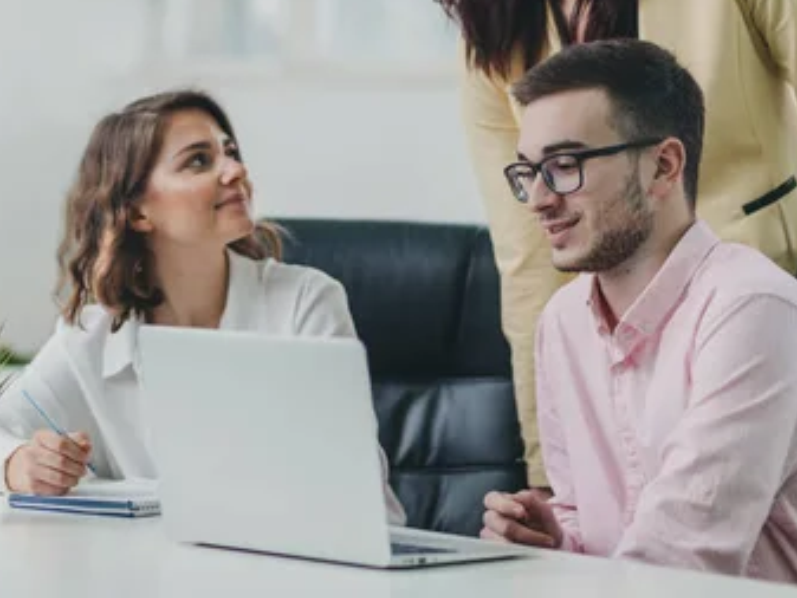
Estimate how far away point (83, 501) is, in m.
2.541
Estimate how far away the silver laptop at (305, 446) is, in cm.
221.7
